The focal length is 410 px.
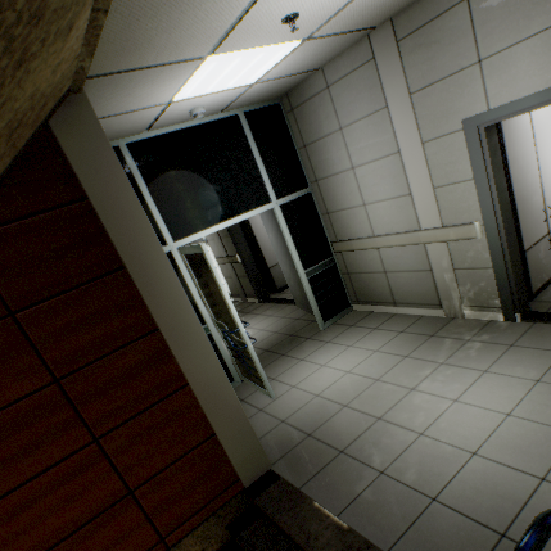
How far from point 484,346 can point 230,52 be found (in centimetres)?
360

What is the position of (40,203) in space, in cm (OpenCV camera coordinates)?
(-146, -42, 287)

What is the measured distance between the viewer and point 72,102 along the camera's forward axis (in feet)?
9.74

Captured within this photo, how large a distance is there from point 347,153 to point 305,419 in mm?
3377

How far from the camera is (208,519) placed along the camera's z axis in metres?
3.28

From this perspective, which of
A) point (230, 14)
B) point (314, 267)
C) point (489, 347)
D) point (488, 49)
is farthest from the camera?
point (314, 267)

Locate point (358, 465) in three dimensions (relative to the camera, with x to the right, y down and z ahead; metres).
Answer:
(0.69, 1.56, 3.14)

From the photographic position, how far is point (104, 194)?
3.03m

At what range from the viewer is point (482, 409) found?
3.17 m

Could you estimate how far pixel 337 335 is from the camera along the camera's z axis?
5.91m

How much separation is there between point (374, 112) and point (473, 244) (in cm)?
187

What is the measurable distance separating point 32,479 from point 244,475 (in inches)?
61.0

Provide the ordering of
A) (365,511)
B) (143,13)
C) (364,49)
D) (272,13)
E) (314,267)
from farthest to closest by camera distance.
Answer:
(314,267), (364,49), (272,13), (365,511), (143,13)

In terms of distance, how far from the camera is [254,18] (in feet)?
10.0

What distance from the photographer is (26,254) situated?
282cm

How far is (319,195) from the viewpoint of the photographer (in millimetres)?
6258

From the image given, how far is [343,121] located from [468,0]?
1890 mm

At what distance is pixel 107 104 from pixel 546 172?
15.1 ft

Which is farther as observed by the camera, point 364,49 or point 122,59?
point 364,49

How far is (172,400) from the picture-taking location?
10.6 ft

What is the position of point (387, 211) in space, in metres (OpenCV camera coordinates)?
(1.45, -0.79, 5.26)

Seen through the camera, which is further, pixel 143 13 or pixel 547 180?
pixel 547 180

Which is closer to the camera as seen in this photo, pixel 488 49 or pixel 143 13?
pixel 143 13
